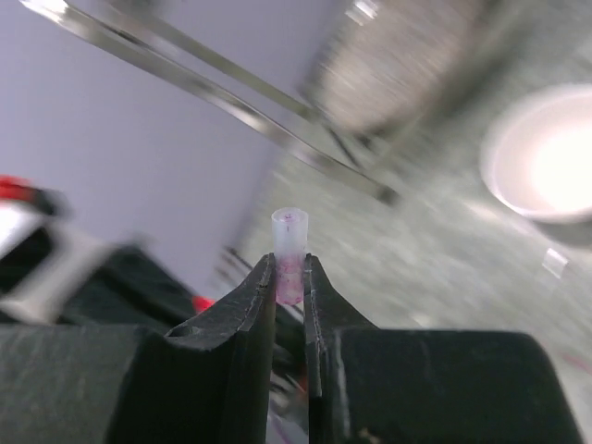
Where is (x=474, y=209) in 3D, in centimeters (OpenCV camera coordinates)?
(19.2, -1.2, 40.5)

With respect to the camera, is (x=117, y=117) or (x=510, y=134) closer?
(x=510, y=134)

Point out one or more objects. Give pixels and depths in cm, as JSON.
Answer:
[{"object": "cap", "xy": [289, 232], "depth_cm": 13.7}]

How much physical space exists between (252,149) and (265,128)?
33.5cm

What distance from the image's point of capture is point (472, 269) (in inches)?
15.38

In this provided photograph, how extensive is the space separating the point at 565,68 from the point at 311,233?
1.253 ft

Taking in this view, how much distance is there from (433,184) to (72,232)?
1.255 feet

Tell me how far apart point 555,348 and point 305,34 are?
2.125 ft

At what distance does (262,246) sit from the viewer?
0.679 metres

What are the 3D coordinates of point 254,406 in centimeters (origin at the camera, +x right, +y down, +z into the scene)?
(-1.1, 4.4, 8.6)

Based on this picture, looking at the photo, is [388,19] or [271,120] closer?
[271,120]

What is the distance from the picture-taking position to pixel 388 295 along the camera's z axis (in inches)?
18.07

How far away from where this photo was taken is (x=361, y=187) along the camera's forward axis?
0.468 metres

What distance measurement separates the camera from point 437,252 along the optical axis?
16.69 inches

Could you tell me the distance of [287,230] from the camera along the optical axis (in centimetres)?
13.7

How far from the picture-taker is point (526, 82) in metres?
0.396

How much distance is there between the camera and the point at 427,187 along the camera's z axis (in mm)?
454

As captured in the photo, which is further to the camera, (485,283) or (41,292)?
(485,283)
